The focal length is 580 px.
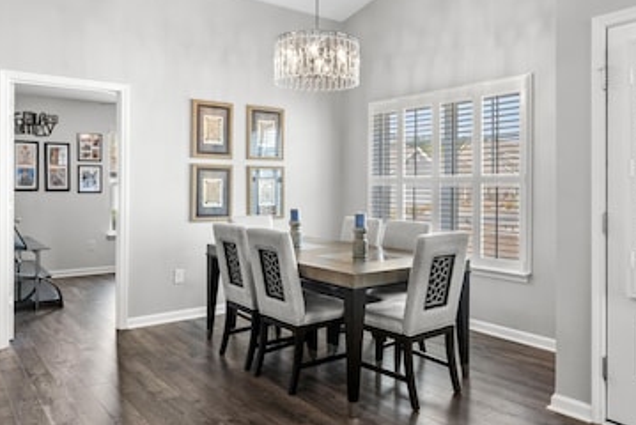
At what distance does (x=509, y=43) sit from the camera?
4.43 meters

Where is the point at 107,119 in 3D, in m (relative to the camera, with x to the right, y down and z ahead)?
(-2.83, -1.26, 7.83)

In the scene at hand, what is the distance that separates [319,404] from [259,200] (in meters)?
2.74

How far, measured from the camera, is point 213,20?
5220 millimetres

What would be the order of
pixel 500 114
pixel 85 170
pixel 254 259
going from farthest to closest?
pixel 85 170
pixel 500 114
pixel 254 259

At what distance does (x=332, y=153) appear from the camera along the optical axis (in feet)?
20.2

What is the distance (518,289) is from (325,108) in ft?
9.02

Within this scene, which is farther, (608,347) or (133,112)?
(133,112)

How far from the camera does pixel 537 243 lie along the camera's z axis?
14.2 feet

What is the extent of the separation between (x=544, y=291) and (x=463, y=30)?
224cm

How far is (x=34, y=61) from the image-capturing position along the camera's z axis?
433cm

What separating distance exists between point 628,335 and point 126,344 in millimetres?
3408

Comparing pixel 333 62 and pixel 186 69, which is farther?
pixel 186 69

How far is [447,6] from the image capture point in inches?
194

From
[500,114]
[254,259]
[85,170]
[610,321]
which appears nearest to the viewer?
[610,321]

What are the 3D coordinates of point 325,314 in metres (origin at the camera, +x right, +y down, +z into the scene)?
(0.05, 0.62, 3.56)

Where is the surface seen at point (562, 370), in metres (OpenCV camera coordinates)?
(1.30, 0.84, 3.08)

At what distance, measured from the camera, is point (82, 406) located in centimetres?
326

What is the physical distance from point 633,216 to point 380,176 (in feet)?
10.4

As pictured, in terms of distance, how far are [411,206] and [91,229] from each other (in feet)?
14.9

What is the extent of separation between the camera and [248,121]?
549cm

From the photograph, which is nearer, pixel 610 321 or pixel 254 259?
pixel 610 321

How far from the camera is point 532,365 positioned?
388 centimetres
